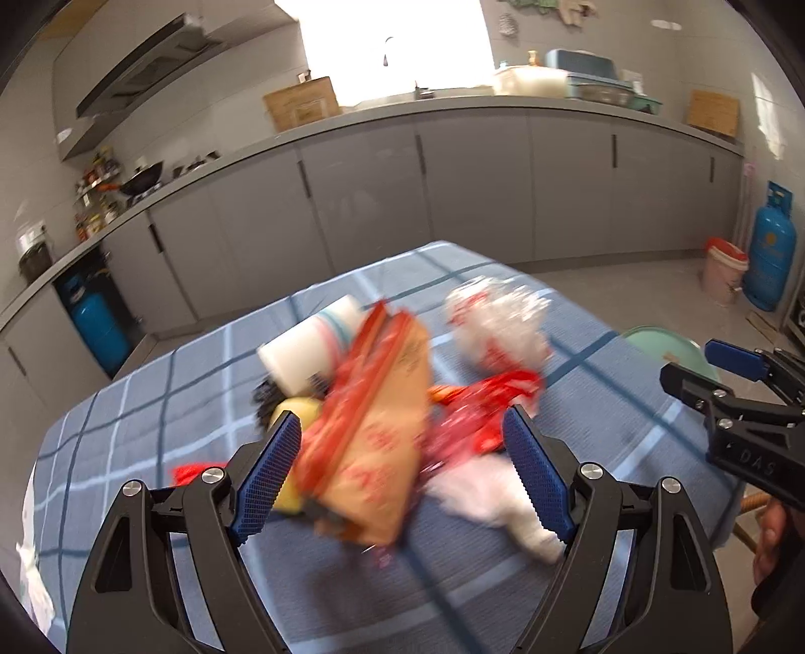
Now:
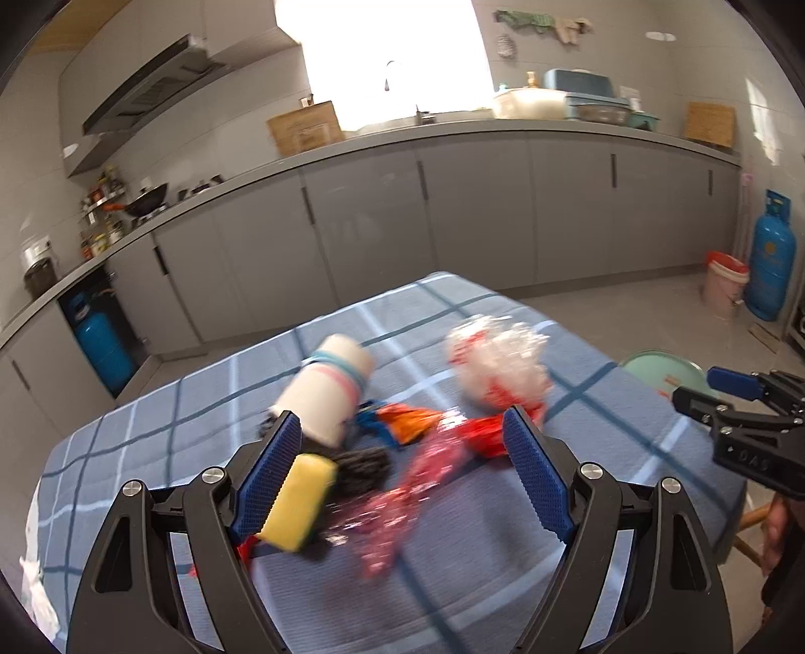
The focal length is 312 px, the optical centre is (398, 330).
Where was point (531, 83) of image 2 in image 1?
[532, 62]
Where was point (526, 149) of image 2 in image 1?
[526, 125]
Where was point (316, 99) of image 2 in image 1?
[313, 75]
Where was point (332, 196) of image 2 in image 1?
[329, 170]
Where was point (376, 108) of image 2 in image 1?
[374, 84]
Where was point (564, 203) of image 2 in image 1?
[564, 181]
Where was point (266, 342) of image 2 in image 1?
[261, 310]
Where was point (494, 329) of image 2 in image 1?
[494, 292]
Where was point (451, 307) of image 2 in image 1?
[448, 273]
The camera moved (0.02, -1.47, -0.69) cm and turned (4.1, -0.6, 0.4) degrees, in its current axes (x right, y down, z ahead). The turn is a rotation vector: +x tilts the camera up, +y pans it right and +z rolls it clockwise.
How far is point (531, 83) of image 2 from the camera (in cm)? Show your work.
In image 1: (532, 62)
Lens distortion: too large to triangulate
Depth by eye ≈ 105.3 cm
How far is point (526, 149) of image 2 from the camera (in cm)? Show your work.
In image 1: (526, 125)
Lens distortion: too large to triangulate
Depth by eye ≈ 93.9 cm
